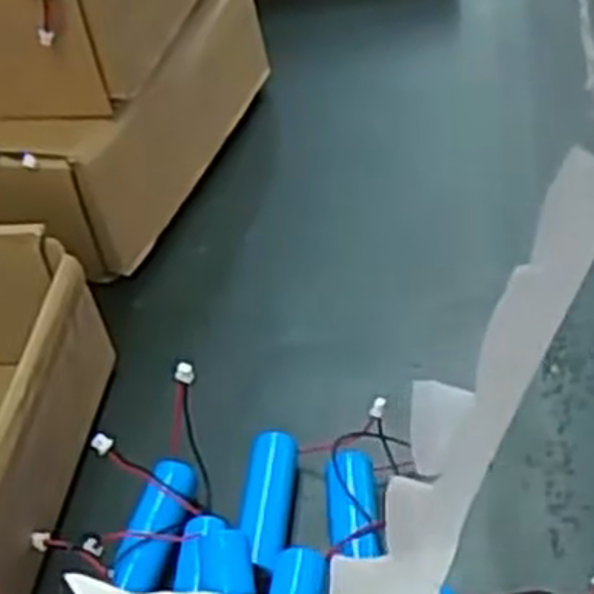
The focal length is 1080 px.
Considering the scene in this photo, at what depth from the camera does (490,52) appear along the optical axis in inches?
20.80

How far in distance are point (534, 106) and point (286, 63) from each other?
12.4cm

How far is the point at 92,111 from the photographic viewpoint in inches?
15.55

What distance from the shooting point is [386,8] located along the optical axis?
58.7 cm

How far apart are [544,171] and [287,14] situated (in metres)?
0.202

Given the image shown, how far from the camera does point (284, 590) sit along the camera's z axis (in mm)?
281

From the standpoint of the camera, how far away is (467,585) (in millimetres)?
284

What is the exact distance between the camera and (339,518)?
295mm

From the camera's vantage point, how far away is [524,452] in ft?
1.052

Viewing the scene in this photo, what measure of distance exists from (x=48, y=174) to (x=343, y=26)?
0.241 meters

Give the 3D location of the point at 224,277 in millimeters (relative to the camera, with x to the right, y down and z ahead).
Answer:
(-27, -7, 412)

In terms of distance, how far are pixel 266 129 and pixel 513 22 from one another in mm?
147

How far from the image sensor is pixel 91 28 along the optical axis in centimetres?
37.0

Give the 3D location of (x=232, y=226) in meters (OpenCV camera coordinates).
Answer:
(-0.025, -0.028, 0.433)

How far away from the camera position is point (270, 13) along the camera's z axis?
23.13 inches

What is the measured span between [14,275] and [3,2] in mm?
91

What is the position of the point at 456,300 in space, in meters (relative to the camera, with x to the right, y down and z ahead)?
(0.057, 0.001, 0.387)
